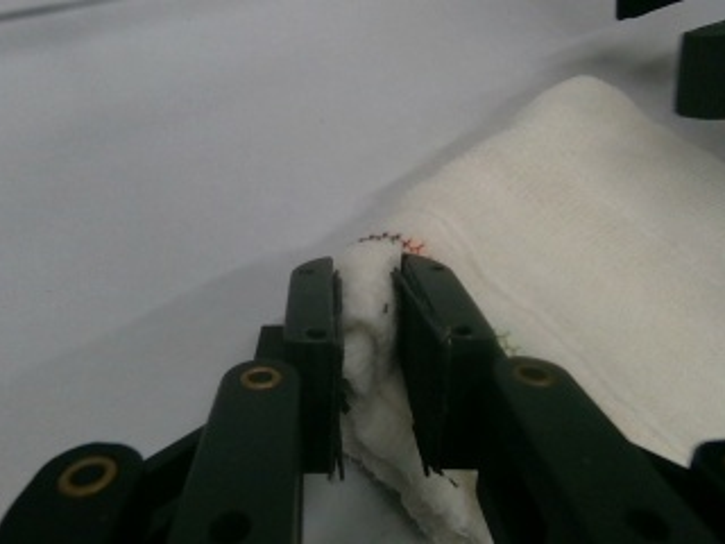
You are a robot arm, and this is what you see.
[INFO] cloth pixel: (608, 261)
[INFO] camera-to-spot at pixel (646, 402) distance (mm): 106
[INFO] the spot at pixel (640, 69) ↔ the spot at pixel (544, 71) distance (mm): 52
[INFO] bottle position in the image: no bottle in view
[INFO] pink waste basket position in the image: no pink waste basket in view
